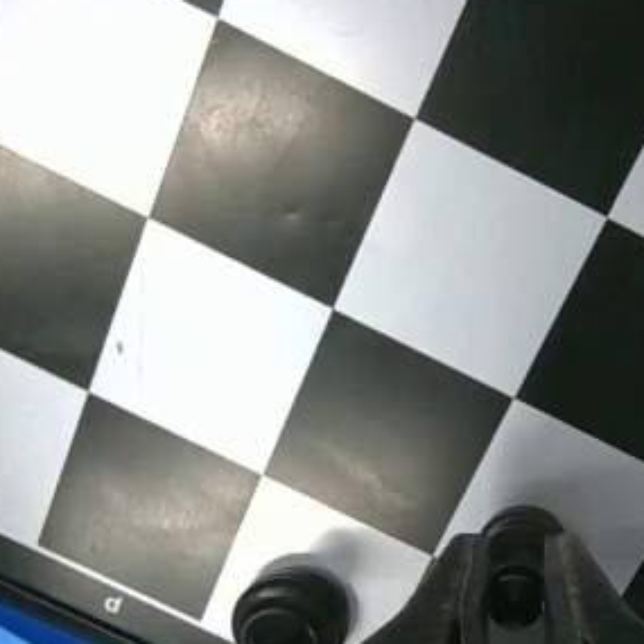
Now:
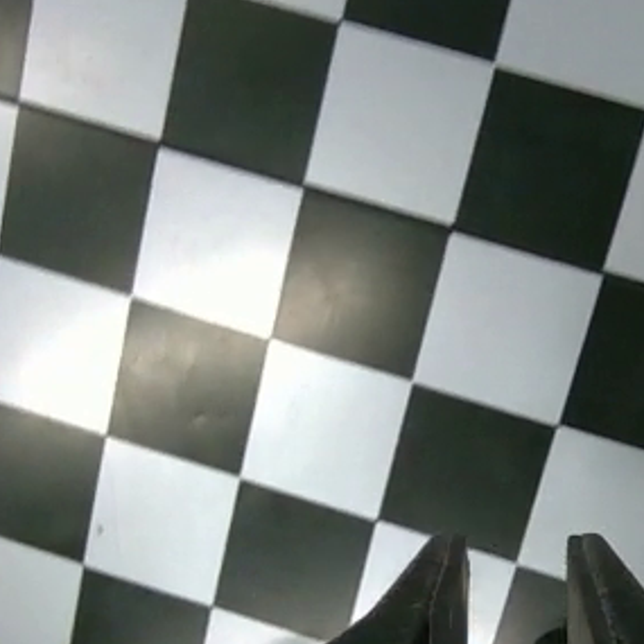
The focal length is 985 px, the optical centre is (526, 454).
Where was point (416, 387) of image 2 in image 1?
[611, 225]
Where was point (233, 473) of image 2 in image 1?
[325, 300]
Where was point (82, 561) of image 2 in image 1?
[87, 386]
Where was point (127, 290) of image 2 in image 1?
[213, 6]
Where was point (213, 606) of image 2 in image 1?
[264, 474]
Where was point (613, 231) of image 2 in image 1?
out of view
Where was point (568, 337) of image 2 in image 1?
out of view
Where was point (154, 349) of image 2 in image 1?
[240, 103]
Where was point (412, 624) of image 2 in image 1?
on the gripper
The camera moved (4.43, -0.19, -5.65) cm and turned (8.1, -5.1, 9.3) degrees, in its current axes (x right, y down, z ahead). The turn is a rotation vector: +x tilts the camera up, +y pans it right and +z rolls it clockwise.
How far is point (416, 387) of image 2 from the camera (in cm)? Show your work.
Match in image 1: (611, 225)
Lens distortion: small
Without the rotation = (611, 225) rotated by (-8.1, 5.1, -9.3) degrees = (670, 348)
Disparity in x = 670 - 416 = 254 px
Pixels from centre = 670 - 526 = 144 px
Depth = (focal length * move right - pixels from centre * move ahead) / disparity = (985 * 4.43 - 144 * (-5.65)) / 254 = (4363.55 - (-813.6)) / 254 = 5177.15 / 254 = 20.4 cm
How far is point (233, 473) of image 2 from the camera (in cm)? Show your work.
Match in image 1: (325, 300)
Lens distortion: small
Without the rotation = (325, 300) rotated by (-8.1, 5.1, -9.3) degrees = (406, 468)
Disparity in x = 406 - 233 = 173 px
Pixels from centre = 406 - 526 = -120 px
Depth = (focal length * move right - pixels from centre * move ahead) / disparity = (985 * 4.43 - (-120) * (-5.65)) / 173 = (4363.55 - 678) / 173 = 3685.55 / 173 = 21.3 cm
